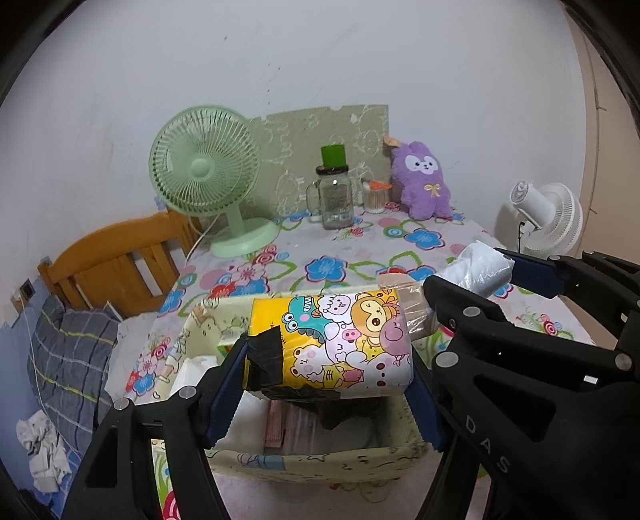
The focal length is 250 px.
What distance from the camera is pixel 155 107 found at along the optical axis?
41.3 centimetres

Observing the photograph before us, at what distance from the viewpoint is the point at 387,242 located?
0.472 metres

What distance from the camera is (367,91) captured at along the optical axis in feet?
1.573

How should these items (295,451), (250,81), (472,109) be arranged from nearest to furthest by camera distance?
1. (295,451)
2. (250,81)
3. (472,109)

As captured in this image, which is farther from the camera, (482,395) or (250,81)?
(250,81)

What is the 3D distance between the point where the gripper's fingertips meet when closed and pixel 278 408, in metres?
0.123

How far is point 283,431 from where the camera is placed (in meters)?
0.189

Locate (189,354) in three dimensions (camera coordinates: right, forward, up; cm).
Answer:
(-12.2, 19.4, -6.8)

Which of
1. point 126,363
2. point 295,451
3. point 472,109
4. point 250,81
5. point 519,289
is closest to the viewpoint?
point 295,451

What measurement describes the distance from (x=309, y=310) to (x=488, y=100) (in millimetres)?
852

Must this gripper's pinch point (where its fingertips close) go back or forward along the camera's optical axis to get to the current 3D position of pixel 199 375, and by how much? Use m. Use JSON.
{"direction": "forward", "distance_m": 0.037}

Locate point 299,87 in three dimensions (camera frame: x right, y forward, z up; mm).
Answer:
(-56, 462, 466)

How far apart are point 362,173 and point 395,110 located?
20.4 cm

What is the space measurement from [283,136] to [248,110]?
0.117 m

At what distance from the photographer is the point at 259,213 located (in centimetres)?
64.5

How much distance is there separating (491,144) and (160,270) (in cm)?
113.8

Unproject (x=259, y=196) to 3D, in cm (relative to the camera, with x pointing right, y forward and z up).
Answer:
(-16.9, 61.8, 22.3)

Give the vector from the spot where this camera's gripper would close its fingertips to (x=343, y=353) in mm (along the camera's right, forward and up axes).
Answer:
(9, -31, 4)

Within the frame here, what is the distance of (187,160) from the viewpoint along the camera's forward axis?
0.333m

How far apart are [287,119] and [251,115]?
0.089m

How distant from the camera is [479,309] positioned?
0.080 m

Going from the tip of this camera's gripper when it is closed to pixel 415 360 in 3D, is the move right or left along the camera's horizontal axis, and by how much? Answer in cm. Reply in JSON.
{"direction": "right", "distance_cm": 3.8}

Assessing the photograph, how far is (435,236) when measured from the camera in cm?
47.1

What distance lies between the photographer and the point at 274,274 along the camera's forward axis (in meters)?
0.430

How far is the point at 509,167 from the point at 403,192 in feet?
1.620

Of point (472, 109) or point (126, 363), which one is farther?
point (472, 109)
